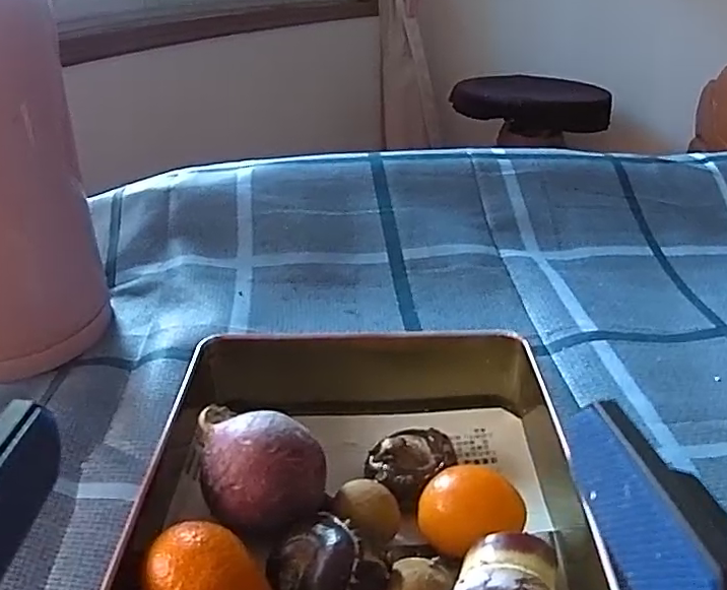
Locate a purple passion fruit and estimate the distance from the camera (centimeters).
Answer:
(262, 471), 20.7 centimeters

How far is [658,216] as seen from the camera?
1.544ft

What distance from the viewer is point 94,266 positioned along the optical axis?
367 millimetres

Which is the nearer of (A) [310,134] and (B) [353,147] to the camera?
(A) [310,134]

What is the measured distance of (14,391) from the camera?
30.7 centimetres

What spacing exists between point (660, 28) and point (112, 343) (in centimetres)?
251.2

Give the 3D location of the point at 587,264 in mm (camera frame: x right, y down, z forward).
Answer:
(162, -19, 430)

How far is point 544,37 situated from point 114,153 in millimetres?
1879

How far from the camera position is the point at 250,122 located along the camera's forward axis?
173.0cm

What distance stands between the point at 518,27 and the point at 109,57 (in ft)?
5.96

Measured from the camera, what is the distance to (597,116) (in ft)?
6.61

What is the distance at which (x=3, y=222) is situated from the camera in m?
0.30

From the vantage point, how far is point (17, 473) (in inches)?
3.62

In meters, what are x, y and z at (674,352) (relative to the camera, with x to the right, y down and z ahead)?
(0.187, 0.038, 0.339)

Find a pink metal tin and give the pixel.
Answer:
[584, 500]

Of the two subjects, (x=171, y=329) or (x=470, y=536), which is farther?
(x=171, y=329)

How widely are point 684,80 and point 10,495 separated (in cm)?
268.4

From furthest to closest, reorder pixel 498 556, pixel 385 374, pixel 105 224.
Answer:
pixel 105 224, pixel 385 374, pixel 498 556

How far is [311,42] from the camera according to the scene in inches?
76.97
